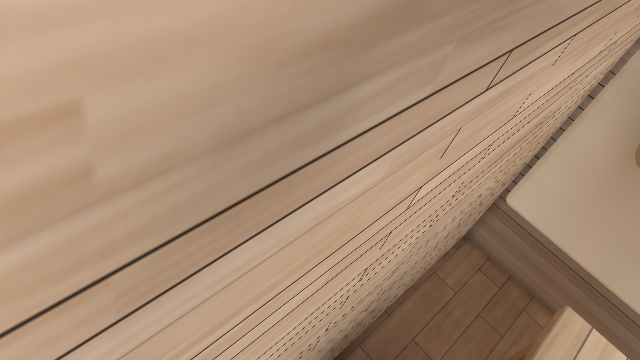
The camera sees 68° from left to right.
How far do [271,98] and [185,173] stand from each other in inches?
1.82

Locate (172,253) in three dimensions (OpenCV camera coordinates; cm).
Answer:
(-7.1, 3.5, 22.8)

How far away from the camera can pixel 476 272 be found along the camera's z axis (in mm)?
2055

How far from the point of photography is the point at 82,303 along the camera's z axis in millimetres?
201

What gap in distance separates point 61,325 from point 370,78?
18.6 centimetres

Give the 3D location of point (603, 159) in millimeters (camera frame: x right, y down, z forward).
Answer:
(120, -9, 201)

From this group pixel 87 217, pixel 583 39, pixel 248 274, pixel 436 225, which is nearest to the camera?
pixel 87 217

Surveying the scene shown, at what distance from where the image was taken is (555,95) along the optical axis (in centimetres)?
90.8

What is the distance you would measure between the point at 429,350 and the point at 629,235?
1.695 meters

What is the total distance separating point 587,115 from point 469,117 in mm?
301

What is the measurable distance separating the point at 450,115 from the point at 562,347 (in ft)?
2.763

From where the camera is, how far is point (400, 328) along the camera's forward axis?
5.874 feet

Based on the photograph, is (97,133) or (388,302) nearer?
(97,133)

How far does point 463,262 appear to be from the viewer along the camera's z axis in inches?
81.59

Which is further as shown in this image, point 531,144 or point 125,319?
point 531,144

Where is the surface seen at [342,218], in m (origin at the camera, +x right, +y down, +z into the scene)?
(0.020, 0.033, 0.410)

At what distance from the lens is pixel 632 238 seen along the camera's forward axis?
20.6cm

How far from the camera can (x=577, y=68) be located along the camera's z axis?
860 mm

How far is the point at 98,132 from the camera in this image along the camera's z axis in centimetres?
14.0

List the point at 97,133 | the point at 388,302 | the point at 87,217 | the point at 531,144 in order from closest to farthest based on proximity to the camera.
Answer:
1. the point at 97,133
2. the point at 87,217
3. the point at 531,144
4. the point at 388,302

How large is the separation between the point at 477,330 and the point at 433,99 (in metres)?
1.735

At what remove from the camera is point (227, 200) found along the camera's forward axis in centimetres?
23.0

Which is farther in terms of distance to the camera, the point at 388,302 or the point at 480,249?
the point at 480,249
